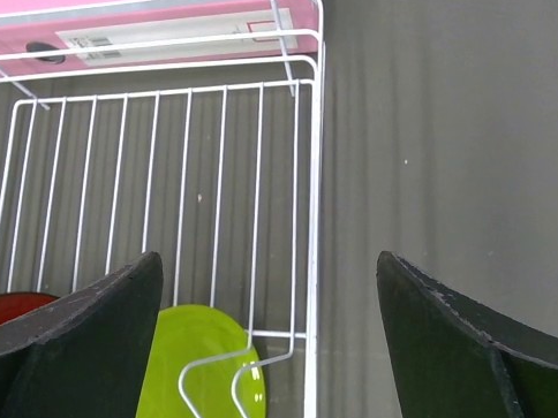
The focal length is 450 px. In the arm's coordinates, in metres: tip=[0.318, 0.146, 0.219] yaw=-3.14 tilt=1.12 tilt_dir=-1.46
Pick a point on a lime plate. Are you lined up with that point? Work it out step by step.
Lime plate: pixel (205, 379)
Where the gripper would land if lowered vertically: (326, 288)
Gap right in the image ≈ -0.073 m
Gap up in the image ≈ -0.059 m
Image right, in the arm's axes = (cos(yaw), sin(yaw)) = (cos(-3.14), sin(-3.14)) = (-1.000, -0.002)
Image up, in the arm's axes = (-sin(yaw), cos(yaw)) = (0.002, -1.000)
Move = gap right × image right + gap up × image up = -0.073 × (-1.000, -0.002) + (-0.059) × (0.002, -1.000) = (0.073, 0.059) m
New position = tip + move = (0.318, 0.146) + (0.073, 0.059) = (0.391, 0.205) m
Distance to move = √(0.073² + 0.059²) = 0.094 m
Lined up (within 0.02 m)? 0.094 ≥ 0.02, so no
